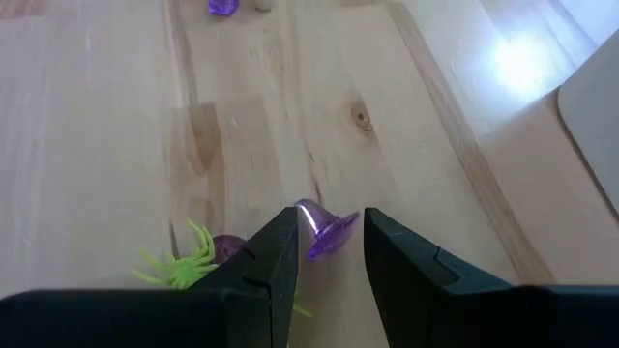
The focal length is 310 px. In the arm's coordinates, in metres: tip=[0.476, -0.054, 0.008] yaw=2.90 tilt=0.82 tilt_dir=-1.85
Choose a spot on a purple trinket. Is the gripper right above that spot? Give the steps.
Purple trinket: at (329, 232)
Going straight down, the gripper lands at: (336, 231)
Gap right in the picture ≈ -0.002 m
Gap up in the picture ≈ 0.000 m
Picture right, in the arm's axes = (cos(yaw), sin(yaw)) = (cos(2.90), sin(2.90)) = (-0.971, 0.239)
Picture up, in the arm's axes = (-sin(yaw), cos(yaw)) = (-0.239, -0.971)
Move = gap right × picture right + gap up × picture up = -0.002 × (-0.971, 0.239) + 0.000 × (-0.239, -0.971) = (0.002, 0.000) m
Target = tip + move = (0.476, -0.054) + (0.002, 0.000) = (0.478, -0.054) m
Length of the move = √(0.002² + 0.000²) = 0.002 m
Lined up (within 0.02 m)? 0.002 < 0.02, so yes
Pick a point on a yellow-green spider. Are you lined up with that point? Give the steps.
Yellow-green spider: at (184, 263)
Going straight down, the gripper lands at: (336, 231)
Gap right in the picture ≈ -0.051 m
Gap up in the picture ≈ -0.013 m
Picture right, in the arm's axes = (cos(yaw), sin(yaw)) = (cos(2.90), sin(2.90)) = (-0.971, 0.239)
Picture up, in the arm's axes = (-sin(yaw), cos(yaw)) = (-0.239, -0.971)
Move = gap right × picture right + gap up × picture up = -0.051 × (-0.971, 0.239) + (-0.013) × (-0.239, -0.971) = (0.053, 0.000) m
Target = tip + move = (0.476, -0.054) + (0.053, 0.000) = (0.529, -0.054) m
Length of the move = √(0.053² + 0.000²) = 0.053 m
Lined up (within 0.02 m)? 0.053 ≥ 0.02, so no
